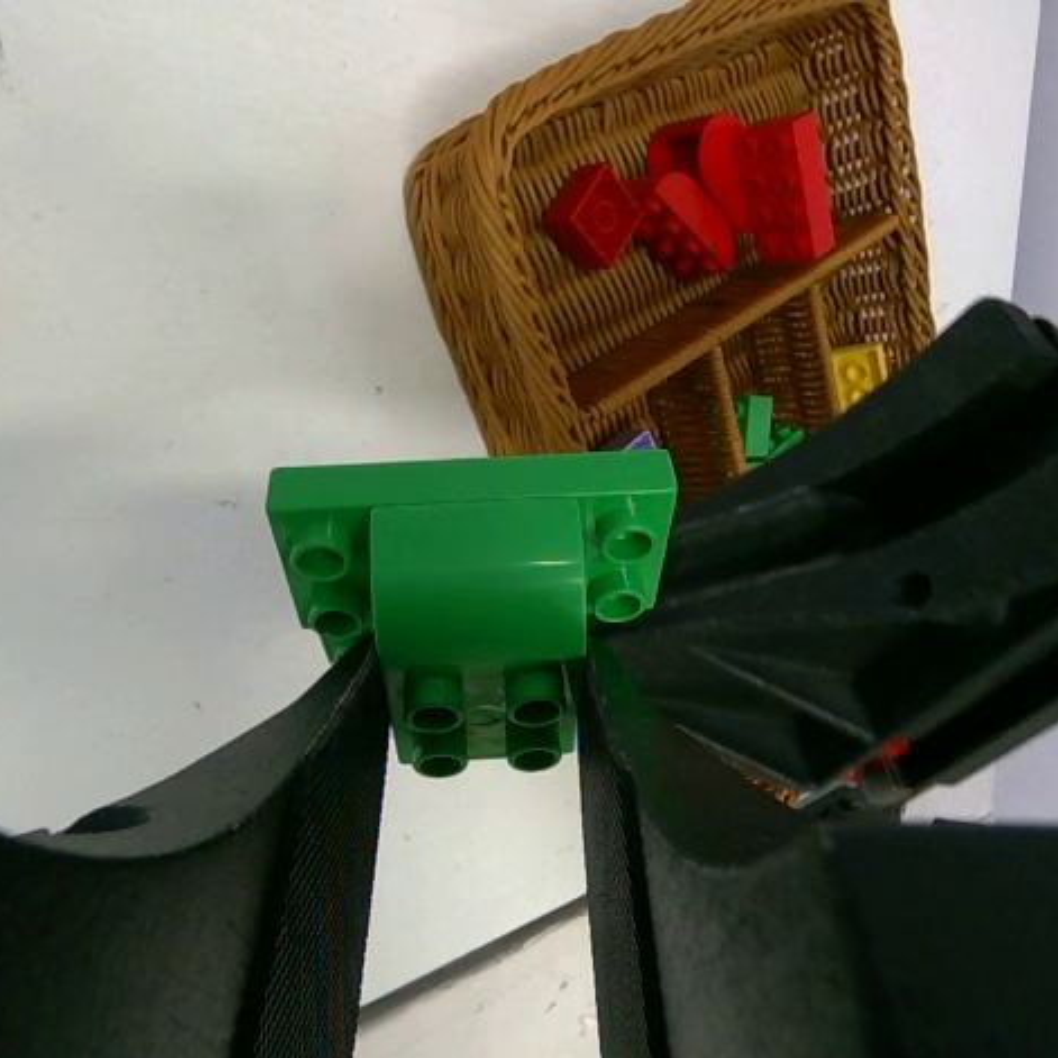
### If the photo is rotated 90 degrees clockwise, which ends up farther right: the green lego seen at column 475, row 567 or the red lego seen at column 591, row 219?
the red lego

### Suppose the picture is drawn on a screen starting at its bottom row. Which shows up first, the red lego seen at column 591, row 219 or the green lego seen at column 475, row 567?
the green lego

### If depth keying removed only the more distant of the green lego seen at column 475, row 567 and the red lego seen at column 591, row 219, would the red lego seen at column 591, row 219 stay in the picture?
no

